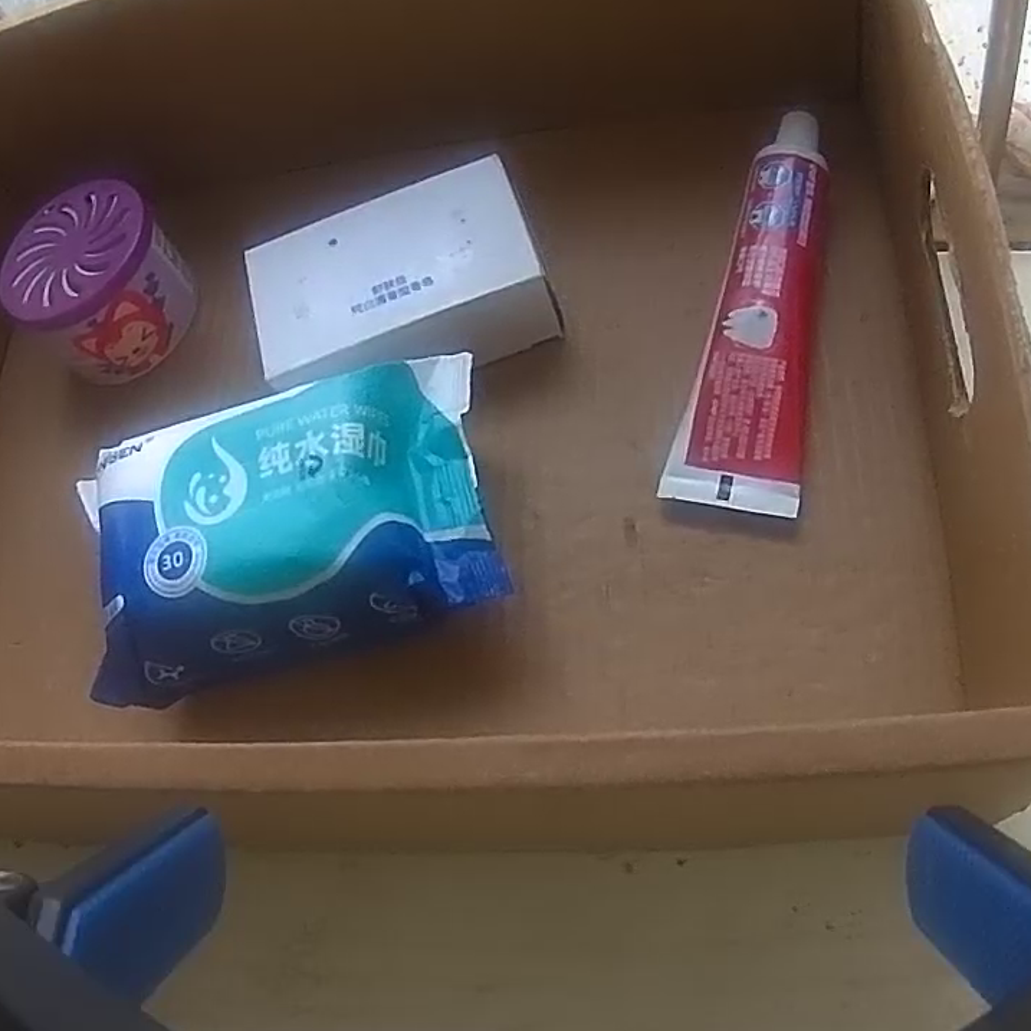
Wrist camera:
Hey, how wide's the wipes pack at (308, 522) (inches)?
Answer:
The wipes pack at (308, 522): about 3in.
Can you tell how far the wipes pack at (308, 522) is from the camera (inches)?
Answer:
11in, roughly.
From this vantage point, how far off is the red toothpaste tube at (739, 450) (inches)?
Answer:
About 13in.
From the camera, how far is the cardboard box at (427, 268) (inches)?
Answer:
Maybe 14in.
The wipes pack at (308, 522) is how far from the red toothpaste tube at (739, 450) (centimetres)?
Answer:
They're about 13cm apart.
